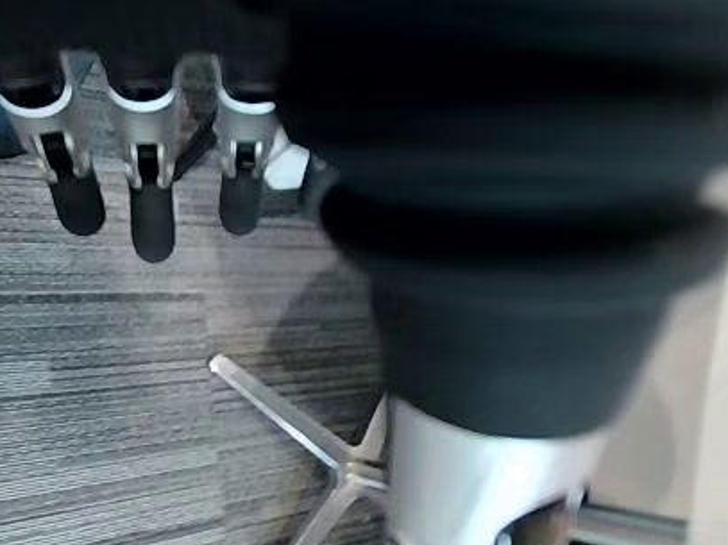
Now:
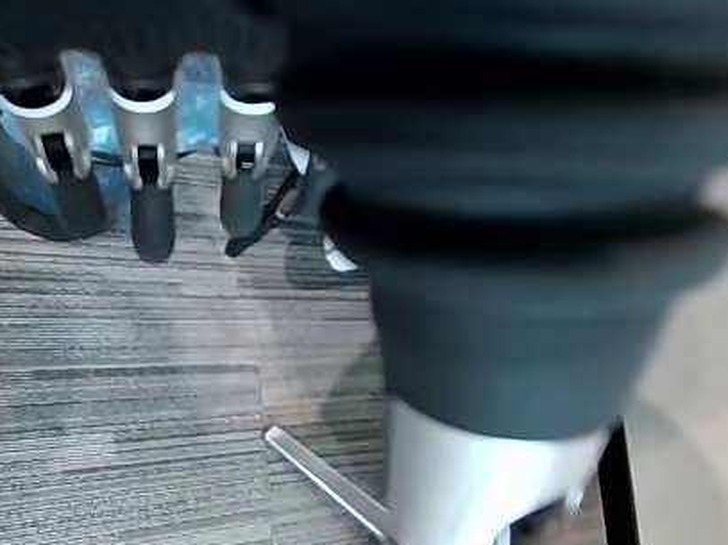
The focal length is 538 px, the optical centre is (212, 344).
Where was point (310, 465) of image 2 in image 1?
[257, 394]
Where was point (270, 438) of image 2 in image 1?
[216, 367]
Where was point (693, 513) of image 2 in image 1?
[632, 433]
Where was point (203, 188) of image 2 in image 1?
hidden
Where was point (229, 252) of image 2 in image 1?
hidden
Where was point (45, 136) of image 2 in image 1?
on the gripper
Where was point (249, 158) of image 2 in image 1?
on the gripper
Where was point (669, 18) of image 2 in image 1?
on the gripper
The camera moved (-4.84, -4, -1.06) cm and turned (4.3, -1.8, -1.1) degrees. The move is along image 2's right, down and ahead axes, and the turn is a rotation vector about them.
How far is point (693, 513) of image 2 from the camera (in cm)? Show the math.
Match in image 1: (632, 433)
Lens distortion: small
With the camera's turn undone = (632, 433) rotated by (-4.3, 1.8, 1.1) degrees = (665, 487)
Parallax in x = 665 - 693 = -28 px
Pixels from centre = 665 - 212 = 453 px
Depth = (focal length * move right - pixels from centre * move ahead) / parallax = (538 * (-4.84) - 453 * (-1.06)) / (-28) = (-2603.92 - (-480.18)) / (-28) = -2123.74 / (-28) = 75.8 cm
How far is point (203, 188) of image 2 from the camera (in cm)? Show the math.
Match in image 1: hidden, so can't triangulate
Depth by eye ~ 67.6 cm
